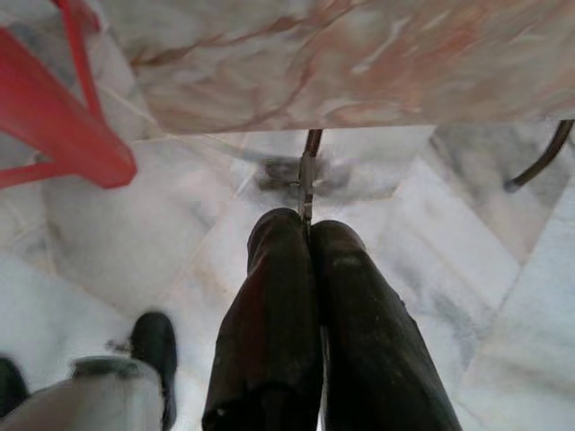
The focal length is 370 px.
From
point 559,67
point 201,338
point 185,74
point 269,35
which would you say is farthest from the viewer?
point 201,338

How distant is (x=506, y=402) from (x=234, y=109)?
2.554ft

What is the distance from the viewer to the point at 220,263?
0.658 meters

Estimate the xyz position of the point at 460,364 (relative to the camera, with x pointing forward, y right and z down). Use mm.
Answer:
(707, 349, 307)

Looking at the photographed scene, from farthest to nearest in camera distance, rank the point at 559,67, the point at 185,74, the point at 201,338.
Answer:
the point at 201,338 → the point at 559,67 → the point at 185,74

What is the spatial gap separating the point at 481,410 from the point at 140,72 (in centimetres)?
82.8

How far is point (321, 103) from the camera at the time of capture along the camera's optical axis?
1.223 feet

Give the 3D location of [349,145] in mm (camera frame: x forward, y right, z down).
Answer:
(729, 132, -130)

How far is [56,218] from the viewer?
24.60 inches

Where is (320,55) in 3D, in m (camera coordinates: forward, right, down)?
(0.281, 0.028, -0.120)

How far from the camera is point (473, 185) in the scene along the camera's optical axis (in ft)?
2.476

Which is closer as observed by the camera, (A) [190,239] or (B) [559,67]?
(B) [559,67]

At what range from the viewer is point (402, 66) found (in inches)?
12.42

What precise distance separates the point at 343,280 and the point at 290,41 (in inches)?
9.19

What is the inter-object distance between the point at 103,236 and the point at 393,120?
1.687 feet

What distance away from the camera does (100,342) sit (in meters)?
0.610

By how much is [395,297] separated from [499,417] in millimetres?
853

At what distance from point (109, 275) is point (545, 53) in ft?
2.195

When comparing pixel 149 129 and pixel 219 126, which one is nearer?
pixel 219 126

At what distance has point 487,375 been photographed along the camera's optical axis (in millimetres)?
713

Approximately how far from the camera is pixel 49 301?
1.991ft

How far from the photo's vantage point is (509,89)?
395mm

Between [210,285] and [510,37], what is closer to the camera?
[510,37]
